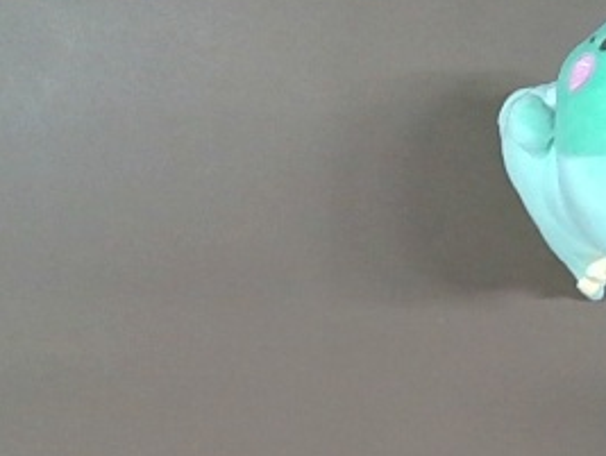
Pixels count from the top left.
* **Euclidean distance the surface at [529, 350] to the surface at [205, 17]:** 29 centimetres
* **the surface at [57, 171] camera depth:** 58 centimetres
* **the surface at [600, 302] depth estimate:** 55 centimetres
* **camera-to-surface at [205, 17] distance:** 56 centimetres
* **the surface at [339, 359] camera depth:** 56 centimetres
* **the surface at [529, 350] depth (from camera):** 55 centimetres
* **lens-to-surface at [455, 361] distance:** 56 centimetres
